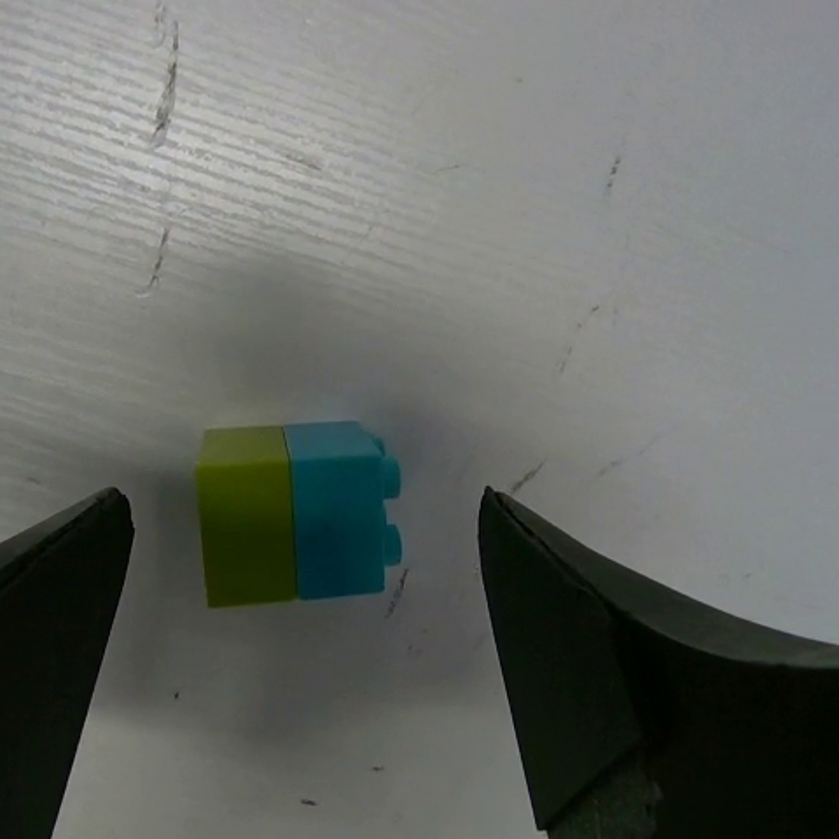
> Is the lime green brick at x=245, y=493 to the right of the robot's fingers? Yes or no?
no
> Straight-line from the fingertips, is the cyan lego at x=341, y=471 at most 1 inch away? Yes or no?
yes
